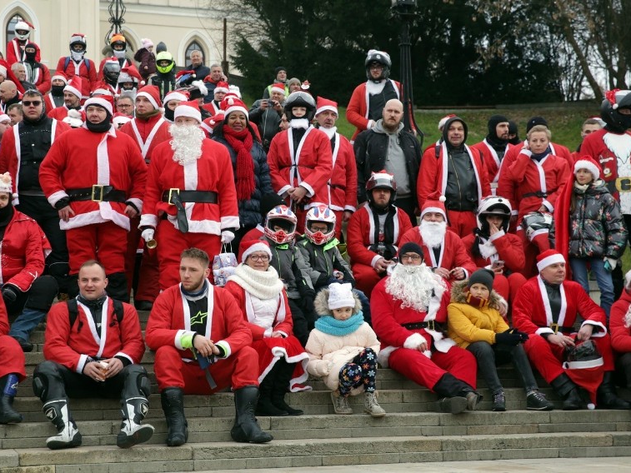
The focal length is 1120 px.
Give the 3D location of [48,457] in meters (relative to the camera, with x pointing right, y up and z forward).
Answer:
(-1.98, -1.64, 8.31)

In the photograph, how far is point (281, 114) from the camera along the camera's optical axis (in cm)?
1701

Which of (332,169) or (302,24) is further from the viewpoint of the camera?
(302,24)

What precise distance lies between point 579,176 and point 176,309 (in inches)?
191

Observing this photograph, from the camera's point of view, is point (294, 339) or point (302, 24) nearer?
point (294, 339)

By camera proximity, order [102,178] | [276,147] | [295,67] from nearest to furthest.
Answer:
[102,178] → [276,147] → [295,67]

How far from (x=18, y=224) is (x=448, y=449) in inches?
171

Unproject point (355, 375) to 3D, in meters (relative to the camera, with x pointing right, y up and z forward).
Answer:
(0.34, -1.19, 9.65)

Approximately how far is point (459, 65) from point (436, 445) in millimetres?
19221

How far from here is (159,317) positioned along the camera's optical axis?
30.3 ft

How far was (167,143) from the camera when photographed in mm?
10739

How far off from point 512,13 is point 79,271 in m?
18.8

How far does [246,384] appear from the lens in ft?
29.8

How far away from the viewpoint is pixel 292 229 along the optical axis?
35.9 feet

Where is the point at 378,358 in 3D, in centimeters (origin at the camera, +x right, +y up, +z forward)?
(60, -116, 1066)

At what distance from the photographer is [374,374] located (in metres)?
9.70

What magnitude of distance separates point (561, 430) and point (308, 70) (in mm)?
17512

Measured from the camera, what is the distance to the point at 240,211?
1183 centimetres

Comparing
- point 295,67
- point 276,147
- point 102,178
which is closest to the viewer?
point 102,178

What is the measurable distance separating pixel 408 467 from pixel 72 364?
280cm

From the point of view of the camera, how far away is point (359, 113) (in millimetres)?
14353

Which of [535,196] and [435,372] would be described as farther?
[535,196]

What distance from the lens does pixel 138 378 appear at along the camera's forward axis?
28.9ft
